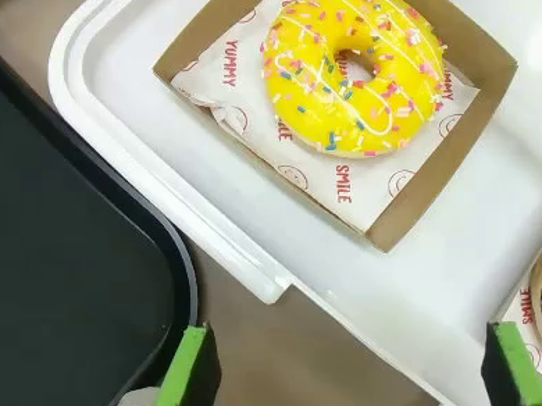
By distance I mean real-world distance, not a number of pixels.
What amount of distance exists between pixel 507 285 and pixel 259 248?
0.141m

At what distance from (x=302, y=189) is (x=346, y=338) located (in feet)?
0.265

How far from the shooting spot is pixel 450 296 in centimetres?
25.3

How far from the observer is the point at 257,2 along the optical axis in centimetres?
26.6

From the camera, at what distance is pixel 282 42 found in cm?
23.1

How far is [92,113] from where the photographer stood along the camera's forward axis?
0.241m

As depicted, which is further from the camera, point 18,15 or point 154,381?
point 18,15

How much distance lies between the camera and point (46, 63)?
26.9 cm

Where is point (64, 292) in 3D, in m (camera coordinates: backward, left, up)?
(-0.251, 0.111, -0.048)

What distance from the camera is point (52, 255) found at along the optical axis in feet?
0.833

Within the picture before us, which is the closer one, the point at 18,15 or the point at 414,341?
the point at 414,341

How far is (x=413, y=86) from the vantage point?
231 mm

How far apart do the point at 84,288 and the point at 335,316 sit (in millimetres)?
131

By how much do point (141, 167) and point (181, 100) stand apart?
4.6 cm

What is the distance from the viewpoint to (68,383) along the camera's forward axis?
0.246 metres

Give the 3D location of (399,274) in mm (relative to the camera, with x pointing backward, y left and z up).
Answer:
(-253, -66, -38)

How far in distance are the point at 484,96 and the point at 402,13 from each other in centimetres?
6.3

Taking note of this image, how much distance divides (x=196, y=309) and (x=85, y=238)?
0.071 metres

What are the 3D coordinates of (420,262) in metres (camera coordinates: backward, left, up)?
(-0.255, -0.078, -0.032)

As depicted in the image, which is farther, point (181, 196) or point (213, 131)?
point (213, 131)

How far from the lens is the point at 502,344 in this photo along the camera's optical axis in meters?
0.111
